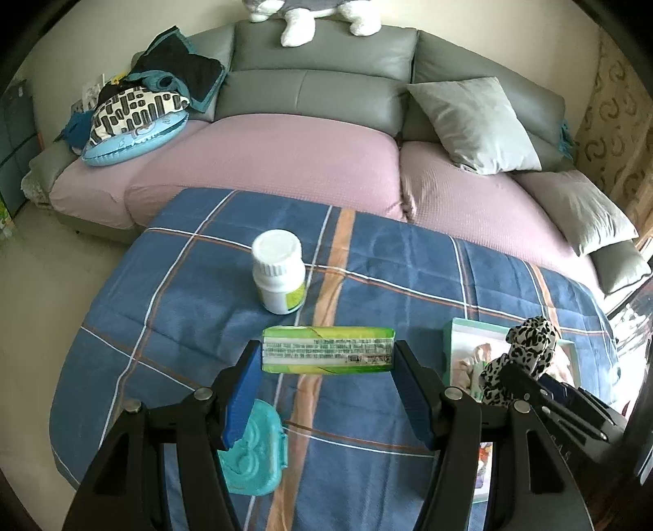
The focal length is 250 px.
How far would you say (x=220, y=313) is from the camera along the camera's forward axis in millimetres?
291

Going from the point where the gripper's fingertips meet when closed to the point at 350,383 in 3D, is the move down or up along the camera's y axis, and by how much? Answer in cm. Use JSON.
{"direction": "down", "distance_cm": 7.8}

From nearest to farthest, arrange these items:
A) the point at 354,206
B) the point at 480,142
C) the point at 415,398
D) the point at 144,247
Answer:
the point at 415,398 < the point at 144,247 < the point at 354,206 < the point at 480,142

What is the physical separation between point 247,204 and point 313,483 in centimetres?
43.4

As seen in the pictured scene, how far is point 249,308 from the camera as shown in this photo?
0.990 feet

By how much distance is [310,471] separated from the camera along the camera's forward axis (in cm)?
19.9

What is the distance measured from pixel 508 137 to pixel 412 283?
691mm

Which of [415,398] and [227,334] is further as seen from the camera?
[227,334]

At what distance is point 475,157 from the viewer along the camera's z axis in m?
0.59

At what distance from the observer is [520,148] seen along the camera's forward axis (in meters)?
0.56

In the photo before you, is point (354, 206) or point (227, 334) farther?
point (354, 206)

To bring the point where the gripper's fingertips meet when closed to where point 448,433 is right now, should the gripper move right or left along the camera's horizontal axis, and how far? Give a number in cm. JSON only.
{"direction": "right", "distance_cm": 3.6}

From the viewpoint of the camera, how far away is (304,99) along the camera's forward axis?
0.74 m

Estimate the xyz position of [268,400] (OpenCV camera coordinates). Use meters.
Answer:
(-0.061, 0.128, 0.242)

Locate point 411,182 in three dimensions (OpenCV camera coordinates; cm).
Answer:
(22.1, -25.1, 58.1)

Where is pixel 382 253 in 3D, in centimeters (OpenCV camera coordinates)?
(8.6, -4.1, 37.3)

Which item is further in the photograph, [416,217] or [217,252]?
[416,217]

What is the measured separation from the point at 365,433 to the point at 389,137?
90.3 cm

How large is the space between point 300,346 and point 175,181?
0.60 m

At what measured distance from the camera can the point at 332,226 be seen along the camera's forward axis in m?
0.40

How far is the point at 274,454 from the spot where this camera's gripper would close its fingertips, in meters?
0.10

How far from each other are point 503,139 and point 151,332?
0.99 metres

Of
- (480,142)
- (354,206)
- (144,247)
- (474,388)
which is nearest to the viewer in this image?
(474,388)

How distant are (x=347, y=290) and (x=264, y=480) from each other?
0.810ft

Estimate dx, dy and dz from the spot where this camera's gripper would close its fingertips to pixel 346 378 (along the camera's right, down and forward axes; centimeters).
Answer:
(2.4, 7.3, 13.3)

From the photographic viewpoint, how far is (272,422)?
0.537 feet

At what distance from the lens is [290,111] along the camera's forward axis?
769 millimetres
